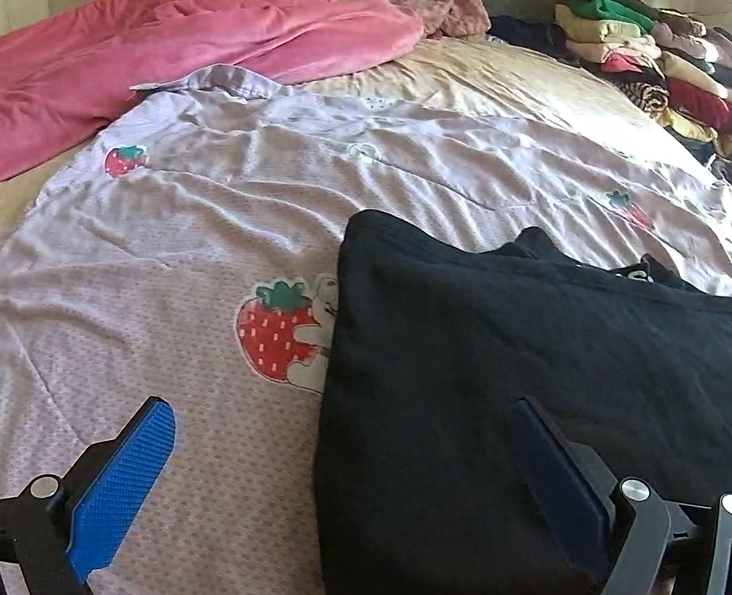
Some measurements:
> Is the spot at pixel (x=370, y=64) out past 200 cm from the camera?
no
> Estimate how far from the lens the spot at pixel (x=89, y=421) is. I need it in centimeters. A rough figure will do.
18 cm
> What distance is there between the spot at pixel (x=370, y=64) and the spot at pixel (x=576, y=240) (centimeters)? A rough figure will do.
65 cm
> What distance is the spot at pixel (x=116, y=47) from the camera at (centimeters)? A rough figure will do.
49 cm
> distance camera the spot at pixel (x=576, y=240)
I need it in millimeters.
341 mm
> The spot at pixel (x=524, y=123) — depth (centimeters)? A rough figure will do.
52 cm
